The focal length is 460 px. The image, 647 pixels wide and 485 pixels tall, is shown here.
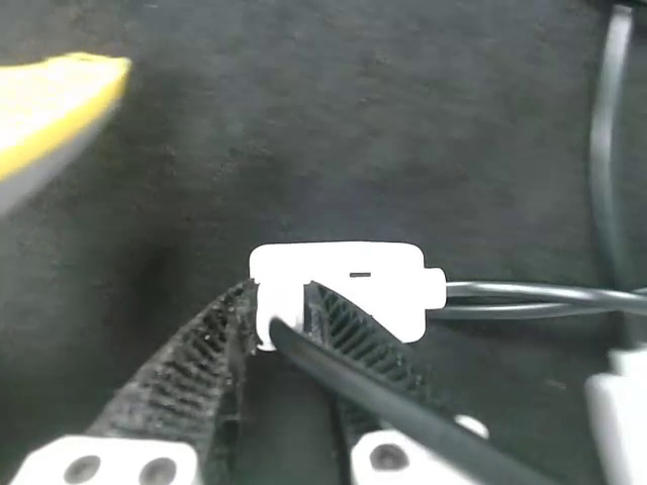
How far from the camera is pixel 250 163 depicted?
0.146 meters

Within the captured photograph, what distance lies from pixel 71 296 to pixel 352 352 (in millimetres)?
100

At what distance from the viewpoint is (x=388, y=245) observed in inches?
5.20

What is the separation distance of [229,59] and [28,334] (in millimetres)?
110

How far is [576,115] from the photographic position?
142 millimetres

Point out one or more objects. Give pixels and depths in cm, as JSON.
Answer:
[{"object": "plug", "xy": [349, 288], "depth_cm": 12.9}]

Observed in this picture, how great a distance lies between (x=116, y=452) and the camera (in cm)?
7.4

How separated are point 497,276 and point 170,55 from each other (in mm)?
125

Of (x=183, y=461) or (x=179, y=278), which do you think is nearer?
(x=183, y=461)

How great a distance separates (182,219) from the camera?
147 millimetres

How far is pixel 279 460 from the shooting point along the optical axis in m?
0.149

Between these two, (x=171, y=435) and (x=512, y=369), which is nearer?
(x=171, y=435)

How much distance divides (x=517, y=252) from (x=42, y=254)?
0.151 metres

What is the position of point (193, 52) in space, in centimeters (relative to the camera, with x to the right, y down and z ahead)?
(-3.9, -5.8, 14.5)

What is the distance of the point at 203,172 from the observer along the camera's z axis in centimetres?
14.7

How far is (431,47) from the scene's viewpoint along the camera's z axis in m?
0.143

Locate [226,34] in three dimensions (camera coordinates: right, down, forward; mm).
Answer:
(-29, -63, 145)
